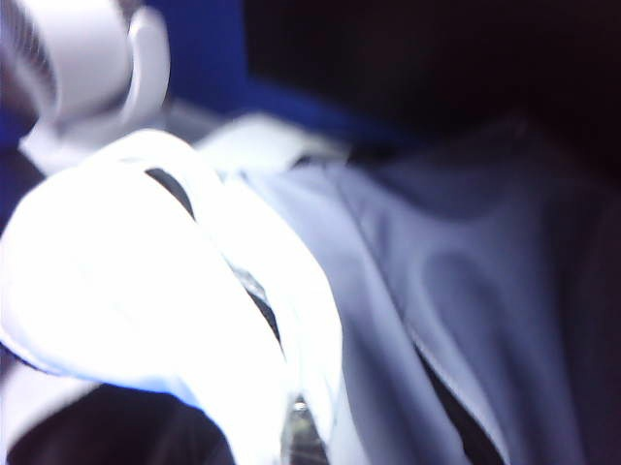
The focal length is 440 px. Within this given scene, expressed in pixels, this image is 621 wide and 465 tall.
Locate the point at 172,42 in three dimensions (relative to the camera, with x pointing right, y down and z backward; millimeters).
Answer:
(-228, -300, -702)

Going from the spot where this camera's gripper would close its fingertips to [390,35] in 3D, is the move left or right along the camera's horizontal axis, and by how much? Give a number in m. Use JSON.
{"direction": "right", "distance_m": 0.075}

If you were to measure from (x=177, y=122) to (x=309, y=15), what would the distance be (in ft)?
1.38

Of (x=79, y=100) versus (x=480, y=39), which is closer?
(x=480, y=39)

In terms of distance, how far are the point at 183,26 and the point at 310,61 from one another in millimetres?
315

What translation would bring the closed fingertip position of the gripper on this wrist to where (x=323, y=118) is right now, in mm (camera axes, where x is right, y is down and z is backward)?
(20, -203, -552)

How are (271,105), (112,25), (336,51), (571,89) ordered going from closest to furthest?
(571,89), (336,51), (112,25), (271,105)

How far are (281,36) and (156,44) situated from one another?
0.705ft

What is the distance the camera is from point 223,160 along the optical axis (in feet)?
2.10

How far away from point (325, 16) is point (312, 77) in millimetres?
68

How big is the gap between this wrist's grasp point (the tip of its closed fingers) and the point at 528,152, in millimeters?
338

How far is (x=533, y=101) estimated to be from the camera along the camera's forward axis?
361 mm

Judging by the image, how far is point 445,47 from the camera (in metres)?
0.37

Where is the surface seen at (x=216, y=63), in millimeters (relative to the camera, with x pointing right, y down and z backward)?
(-155, -262, -690)

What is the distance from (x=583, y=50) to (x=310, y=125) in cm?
40.8

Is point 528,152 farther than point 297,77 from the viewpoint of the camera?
No

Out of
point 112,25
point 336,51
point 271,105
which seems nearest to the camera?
point 336,51

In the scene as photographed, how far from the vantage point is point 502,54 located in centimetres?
35.2

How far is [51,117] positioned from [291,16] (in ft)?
1.11

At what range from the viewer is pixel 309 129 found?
67.8 cm

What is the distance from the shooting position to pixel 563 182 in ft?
1.11

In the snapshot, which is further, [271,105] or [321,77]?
[271,105]

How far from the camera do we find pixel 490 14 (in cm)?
33.6

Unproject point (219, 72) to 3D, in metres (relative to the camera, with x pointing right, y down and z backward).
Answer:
(-0.152, -0.251, -0.698)

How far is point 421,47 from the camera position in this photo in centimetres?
38.5

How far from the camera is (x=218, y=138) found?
68.3 centimetres
